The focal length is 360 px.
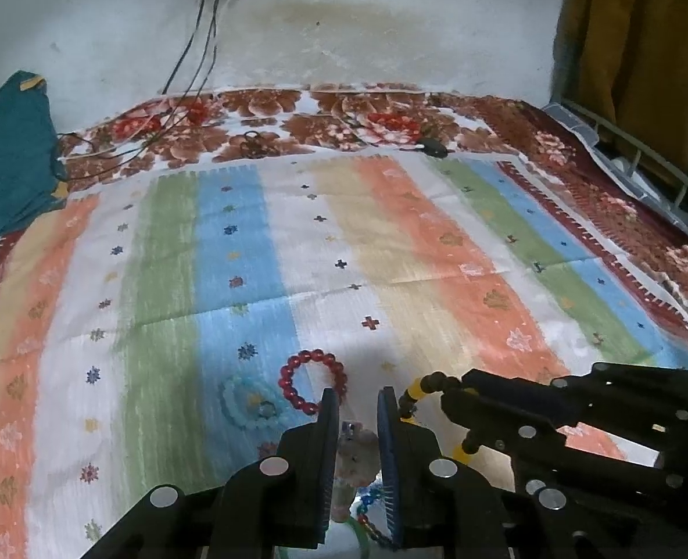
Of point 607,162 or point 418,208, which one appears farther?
point 607,162

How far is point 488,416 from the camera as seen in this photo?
13.2cm

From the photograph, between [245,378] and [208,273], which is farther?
[208,273]

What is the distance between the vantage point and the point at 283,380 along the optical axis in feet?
1.15

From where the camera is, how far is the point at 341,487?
11.1cm

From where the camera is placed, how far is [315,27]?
804 millimetres

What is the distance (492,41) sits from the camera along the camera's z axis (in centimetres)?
92.2

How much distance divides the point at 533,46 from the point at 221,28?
1.02 meters

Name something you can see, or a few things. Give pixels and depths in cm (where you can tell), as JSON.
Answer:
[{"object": "red bead bracelet", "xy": [312, 379]}, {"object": "pale pink bead bracelet", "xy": [354, 455]}, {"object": "brown garment", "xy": [641, 39]}, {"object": "striped cloth", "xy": [409, 254], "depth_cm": 51.4}]

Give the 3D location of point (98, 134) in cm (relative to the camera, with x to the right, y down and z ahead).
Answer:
(-65.4, -40.4, 73.3)

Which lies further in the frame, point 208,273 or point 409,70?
point 409,70

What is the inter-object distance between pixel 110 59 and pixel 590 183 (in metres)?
1.40

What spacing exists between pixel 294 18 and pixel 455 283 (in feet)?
2.72

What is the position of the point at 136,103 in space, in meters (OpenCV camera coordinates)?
(-0.575, -0.504, 0.787)

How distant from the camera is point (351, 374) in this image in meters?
0.36

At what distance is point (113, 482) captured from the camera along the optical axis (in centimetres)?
23.7

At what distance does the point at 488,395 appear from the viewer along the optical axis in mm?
146

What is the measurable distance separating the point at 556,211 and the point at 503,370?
528 mm
